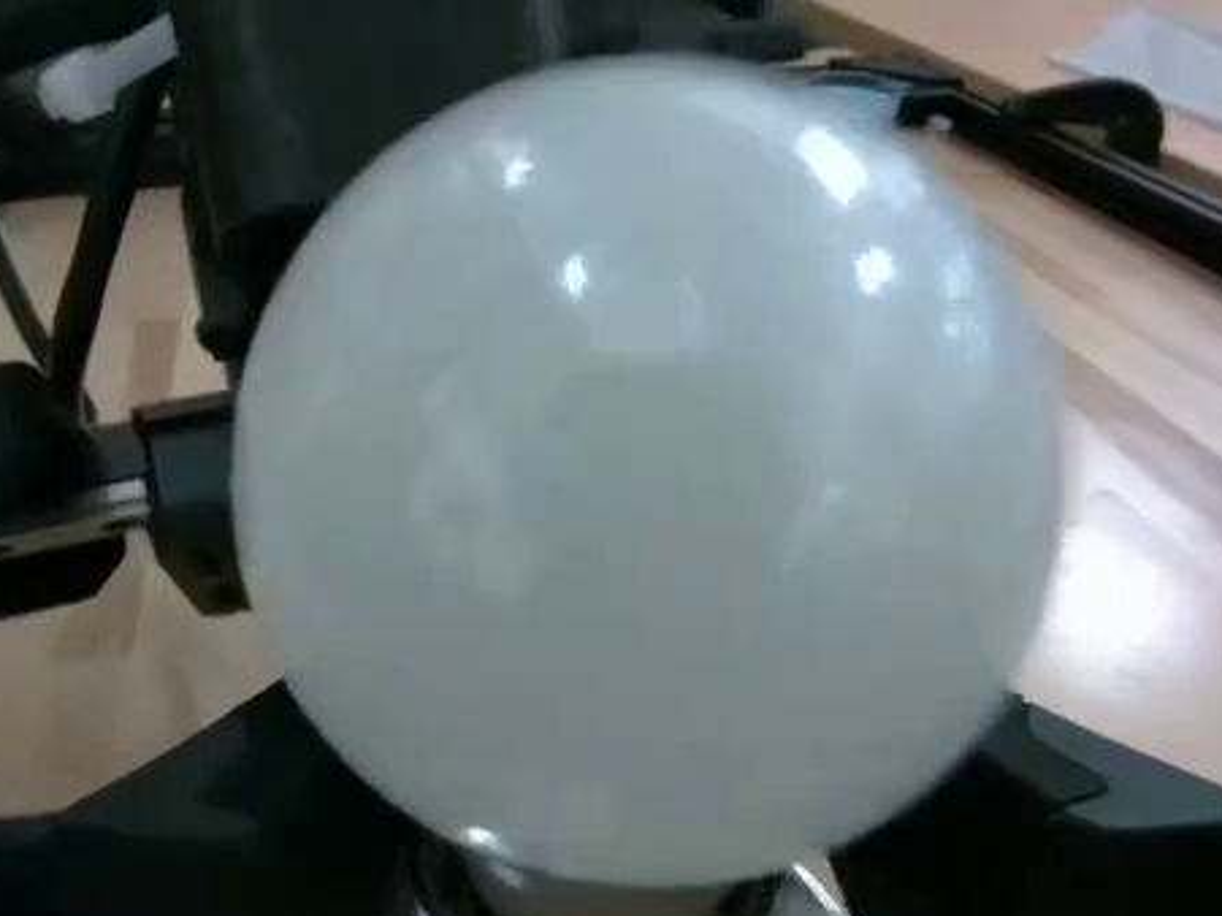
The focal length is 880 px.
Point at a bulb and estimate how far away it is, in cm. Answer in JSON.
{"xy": [643, 483], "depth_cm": 5.6}
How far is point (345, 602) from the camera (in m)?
0.061
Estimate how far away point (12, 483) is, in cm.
12.6
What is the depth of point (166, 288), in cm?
35.5
